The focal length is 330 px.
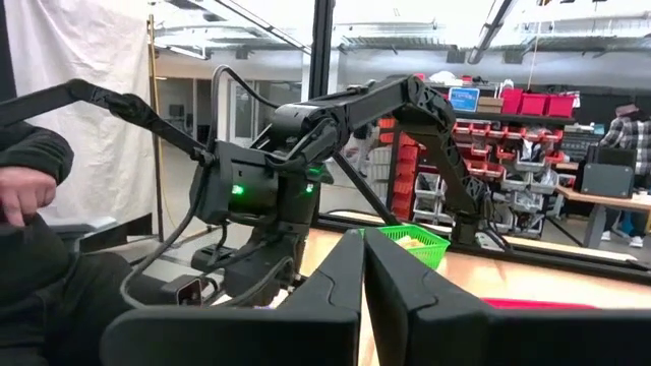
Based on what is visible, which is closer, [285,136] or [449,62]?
[285,136]

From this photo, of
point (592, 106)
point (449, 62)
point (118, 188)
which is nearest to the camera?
point (118, 188)

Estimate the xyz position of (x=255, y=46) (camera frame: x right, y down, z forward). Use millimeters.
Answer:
(-971, -1879, 4499)

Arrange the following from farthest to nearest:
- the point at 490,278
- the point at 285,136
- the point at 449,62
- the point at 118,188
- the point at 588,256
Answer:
the point at 449,62 → the point at 118,188 → the point at 588,256 → the point at 490,278 → the point at 285,136

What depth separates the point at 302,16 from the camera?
3.99 m

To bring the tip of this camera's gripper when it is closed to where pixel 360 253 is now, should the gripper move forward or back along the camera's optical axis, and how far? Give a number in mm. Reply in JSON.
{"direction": "back", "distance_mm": 26}

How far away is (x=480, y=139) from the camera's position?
6.741 feet

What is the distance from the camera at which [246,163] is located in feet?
1.01

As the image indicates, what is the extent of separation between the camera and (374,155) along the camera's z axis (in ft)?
9.18

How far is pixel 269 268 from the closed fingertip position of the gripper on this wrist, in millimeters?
233

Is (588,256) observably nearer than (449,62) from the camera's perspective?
Yes

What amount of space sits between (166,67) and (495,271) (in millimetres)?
4968

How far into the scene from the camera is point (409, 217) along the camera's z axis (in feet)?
8.05

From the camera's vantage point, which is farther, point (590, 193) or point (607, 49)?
point (607, 49)

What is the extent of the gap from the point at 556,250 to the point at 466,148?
1.48 metres

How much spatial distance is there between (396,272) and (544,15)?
14.836 ft

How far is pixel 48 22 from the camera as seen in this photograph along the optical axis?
164.4cm

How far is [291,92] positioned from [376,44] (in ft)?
4.27

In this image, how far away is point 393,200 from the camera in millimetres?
2591

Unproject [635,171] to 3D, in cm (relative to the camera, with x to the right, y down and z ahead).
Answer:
(167.1, -6.7, 177.6)

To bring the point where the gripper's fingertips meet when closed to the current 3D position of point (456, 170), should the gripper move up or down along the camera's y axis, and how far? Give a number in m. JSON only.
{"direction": "up", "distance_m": 0.044}

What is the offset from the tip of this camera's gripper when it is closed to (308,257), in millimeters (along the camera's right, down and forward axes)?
(-46, 125, 531)

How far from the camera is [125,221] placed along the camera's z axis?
223.9cm

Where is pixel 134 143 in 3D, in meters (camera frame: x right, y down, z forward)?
(-1.283, -0.266, 2.193)

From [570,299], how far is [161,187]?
8.379 feet

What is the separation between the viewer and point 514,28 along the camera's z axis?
12.319 feet

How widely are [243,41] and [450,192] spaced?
14.919 feet
